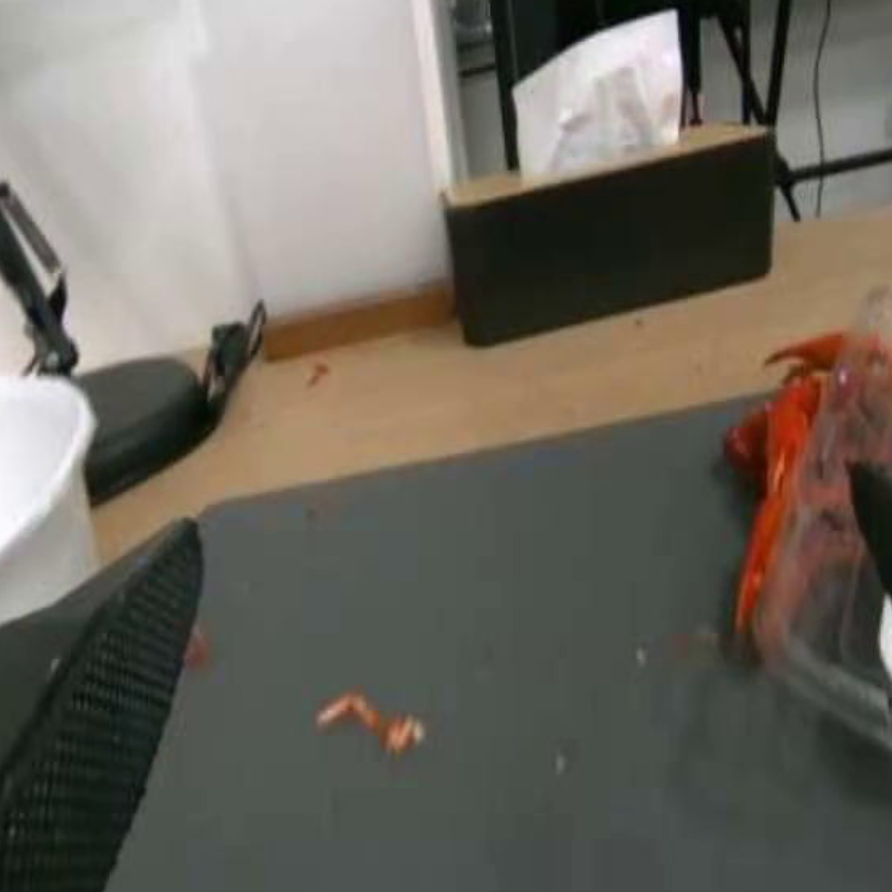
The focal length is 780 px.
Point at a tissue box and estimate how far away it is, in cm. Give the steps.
Position in the image: (662, 225)
Endpoints: (453, 269), (774, 193)
Apparent size = √((774 - 453)² + (269 - 193)²) = 330 px
Actual size ≈ 22.6 cm
Depth = focal length · actual size / apparent size = 780 · 22.6 / 330 = 53.4 cm
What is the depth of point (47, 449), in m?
0.336
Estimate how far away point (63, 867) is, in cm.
8.2
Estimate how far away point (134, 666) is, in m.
0.097
